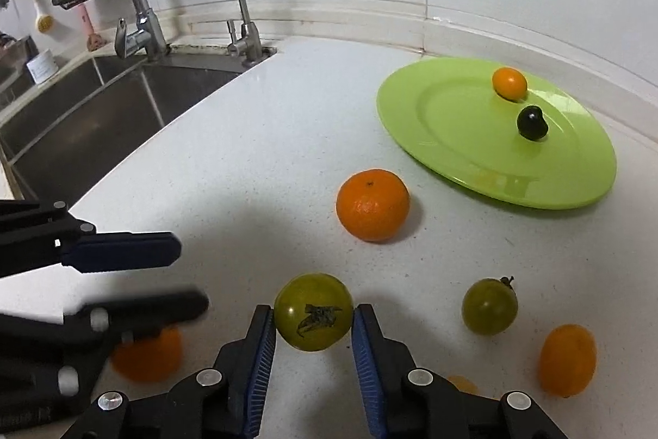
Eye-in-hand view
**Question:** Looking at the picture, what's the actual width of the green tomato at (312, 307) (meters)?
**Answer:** 0.027 meters

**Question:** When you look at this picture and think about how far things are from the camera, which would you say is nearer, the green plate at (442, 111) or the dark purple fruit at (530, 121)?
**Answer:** the dark purple fruit

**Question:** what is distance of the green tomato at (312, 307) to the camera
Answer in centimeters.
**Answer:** 11.0 centimeters

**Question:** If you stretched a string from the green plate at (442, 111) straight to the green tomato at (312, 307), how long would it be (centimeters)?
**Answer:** 22.9 centimeters

